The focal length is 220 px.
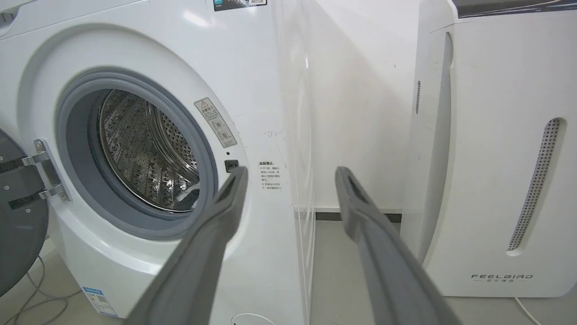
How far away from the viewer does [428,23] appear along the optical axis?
47.0 centimetres

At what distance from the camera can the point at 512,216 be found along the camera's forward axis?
1.507 ft

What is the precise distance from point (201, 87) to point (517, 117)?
0.556 meters

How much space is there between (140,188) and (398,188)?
85.9cm

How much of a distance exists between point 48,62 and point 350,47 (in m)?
0.738

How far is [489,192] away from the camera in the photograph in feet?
1.467

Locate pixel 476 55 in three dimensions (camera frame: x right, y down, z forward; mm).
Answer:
(333, -187, 374)

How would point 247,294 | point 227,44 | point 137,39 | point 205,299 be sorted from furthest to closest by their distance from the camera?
point 247,294, point 137,39, point 227,44, point 205,299

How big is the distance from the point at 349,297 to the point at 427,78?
0.614 m

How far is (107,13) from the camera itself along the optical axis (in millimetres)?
294

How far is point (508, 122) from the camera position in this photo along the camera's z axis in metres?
0.397

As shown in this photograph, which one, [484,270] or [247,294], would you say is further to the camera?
[484,270]

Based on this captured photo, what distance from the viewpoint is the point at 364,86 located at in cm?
74.8

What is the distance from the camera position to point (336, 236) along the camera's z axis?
857 millimetres

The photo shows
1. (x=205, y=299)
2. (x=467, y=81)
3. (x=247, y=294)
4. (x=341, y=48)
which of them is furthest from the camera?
(x=341, y=48)

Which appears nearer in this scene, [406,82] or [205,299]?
[205,299]

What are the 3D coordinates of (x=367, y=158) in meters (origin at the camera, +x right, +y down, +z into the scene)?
(0.302, -0.012, 0.832)

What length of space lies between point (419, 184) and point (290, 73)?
0.448m

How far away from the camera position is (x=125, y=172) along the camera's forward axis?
558 millimetres

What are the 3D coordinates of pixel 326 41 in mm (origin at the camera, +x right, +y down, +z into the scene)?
(129, -393, 720)

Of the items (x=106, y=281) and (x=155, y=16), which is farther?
(x=106, y=281)

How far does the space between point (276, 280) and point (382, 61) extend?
0.709 meters

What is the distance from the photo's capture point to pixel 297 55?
439mm
